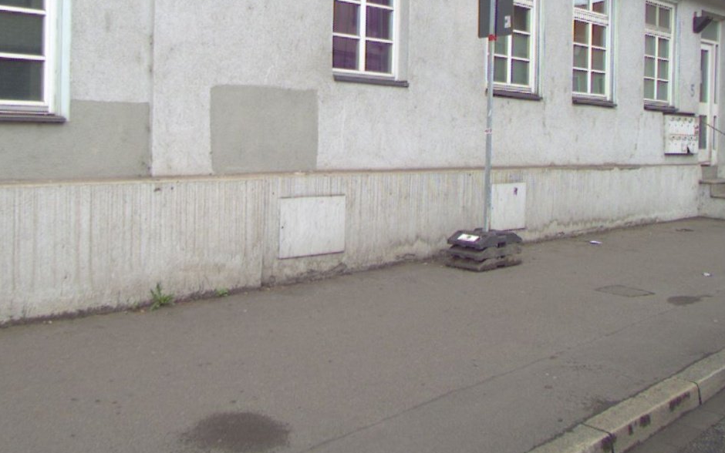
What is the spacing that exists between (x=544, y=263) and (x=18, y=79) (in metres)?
5.44

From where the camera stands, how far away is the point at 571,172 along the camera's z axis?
10537 millimetres

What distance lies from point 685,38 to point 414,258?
7458 millimetres

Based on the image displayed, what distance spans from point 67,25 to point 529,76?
6320 mm

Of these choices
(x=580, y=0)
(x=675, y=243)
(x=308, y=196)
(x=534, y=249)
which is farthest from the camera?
(x=580, y=0)

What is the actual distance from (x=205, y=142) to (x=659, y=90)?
8910 mm

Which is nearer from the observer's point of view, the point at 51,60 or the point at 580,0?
the point at 51,60

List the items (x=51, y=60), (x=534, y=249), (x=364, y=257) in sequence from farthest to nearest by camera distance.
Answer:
(x=534, y=249) > (x=364, y=257) > (x=51, y=60)

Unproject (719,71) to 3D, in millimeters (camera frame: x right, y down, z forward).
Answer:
(6295, -2705, 14259)

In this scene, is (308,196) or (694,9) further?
(694,9)

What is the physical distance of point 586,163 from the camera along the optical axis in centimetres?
1075

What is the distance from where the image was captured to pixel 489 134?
30.6ft

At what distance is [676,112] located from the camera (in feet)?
41.7

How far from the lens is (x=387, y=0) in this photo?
26.4 feet

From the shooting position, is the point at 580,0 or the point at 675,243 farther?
the point at 580,0

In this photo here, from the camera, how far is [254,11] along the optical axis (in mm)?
6633

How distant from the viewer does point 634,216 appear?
11.9 m

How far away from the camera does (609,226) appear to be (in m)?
11.2

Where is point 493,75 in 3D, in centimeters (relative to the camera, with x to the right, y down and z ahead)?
(158, -178, 949)

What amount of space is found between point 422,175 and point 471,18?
1785 millimetres

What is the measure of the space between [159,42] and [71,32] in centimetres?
75

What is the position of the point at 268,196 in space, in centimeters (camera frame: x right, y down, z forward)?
(-85, -25, 677)

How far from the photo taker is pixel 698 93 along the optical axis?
44.2 ft
